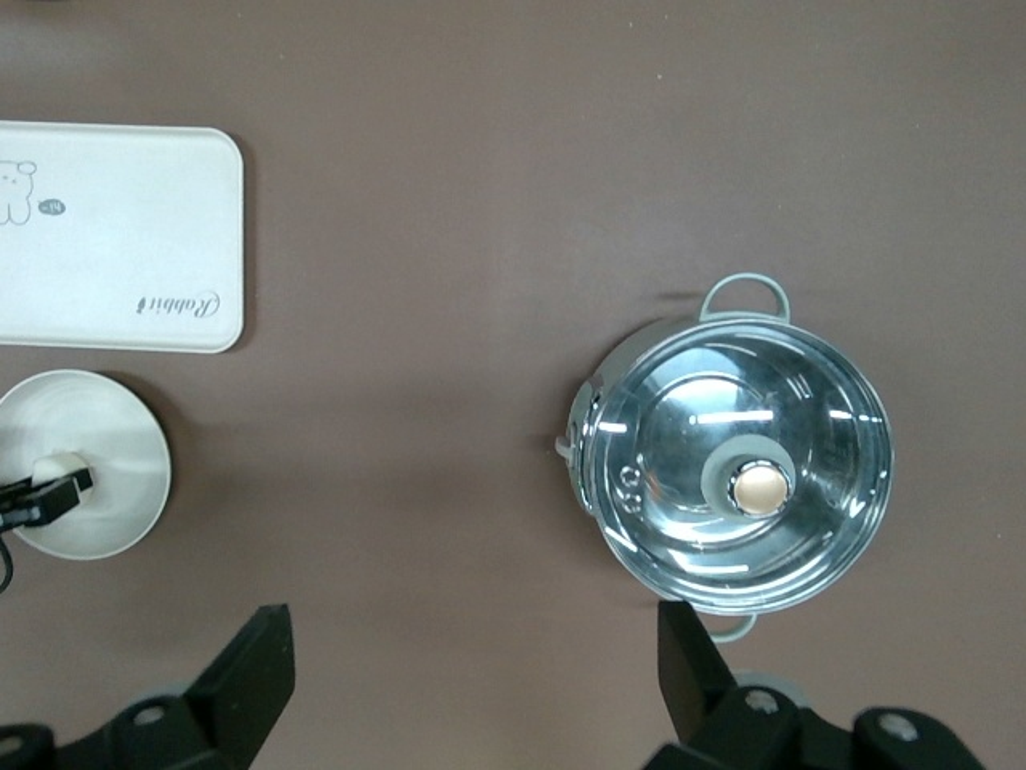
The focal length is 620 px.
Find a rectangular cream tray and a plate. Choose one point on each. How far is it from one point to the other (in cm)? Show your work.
Rectangular cream tray: at (113, 233), depth ≈ 62.0 cm
Plate: at (121, 441), depth ≈ 64.4 cm
Offset across the image ≈ 21.3 cm
Depth offset = 64.4 - 62.0 = 2.4 cm
Distance = √(offset across the image² + depth offset²) = √(21.3² + 2.4²) = 21.4 cm
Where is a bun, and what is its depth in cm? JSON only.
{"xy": [58, 466], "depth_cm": 63.0}
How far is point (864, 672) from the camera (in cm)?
63.8
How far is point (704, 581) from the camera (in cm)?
52.0
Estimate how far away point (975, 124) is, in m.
0.58
